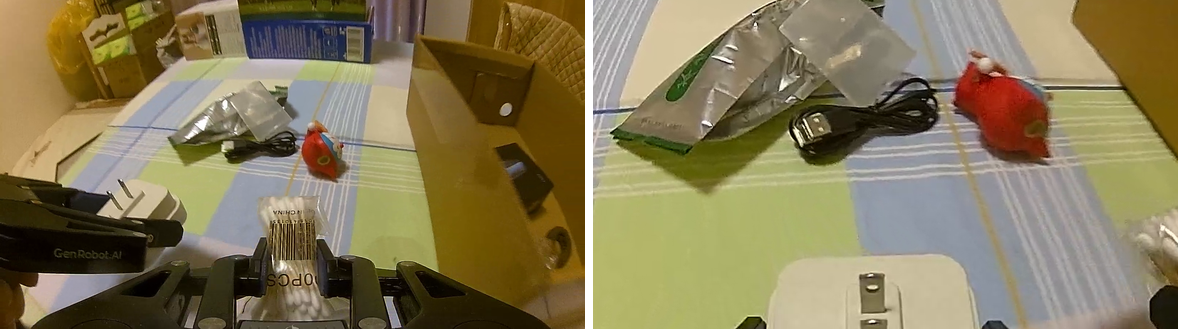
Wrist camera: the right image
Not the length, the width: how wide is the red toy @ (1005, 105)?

4.4 cm

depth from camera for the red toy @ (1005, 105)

29.0 cm

